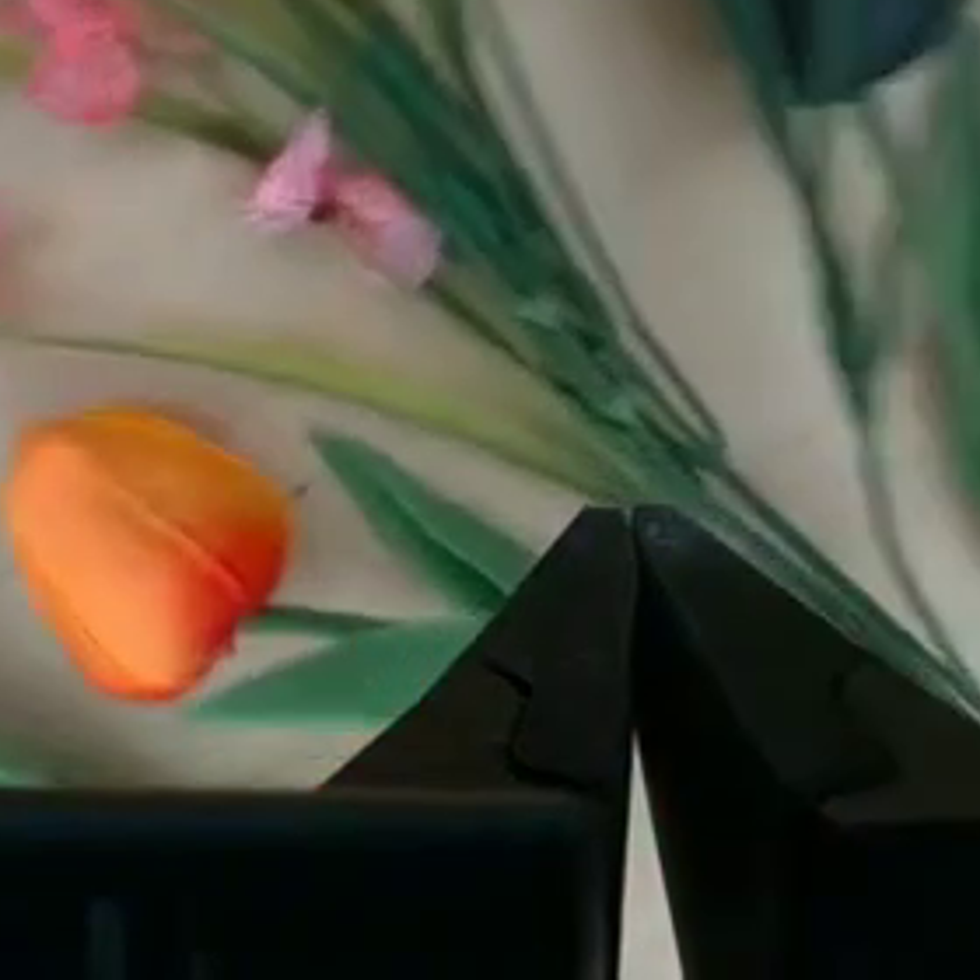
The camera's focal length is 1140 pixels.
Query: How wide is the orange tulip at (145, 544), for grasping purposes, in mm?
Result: roughly 45 millimeters
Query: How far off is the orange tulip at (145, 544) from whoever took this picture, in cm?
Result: roughly 16.7 centimeters
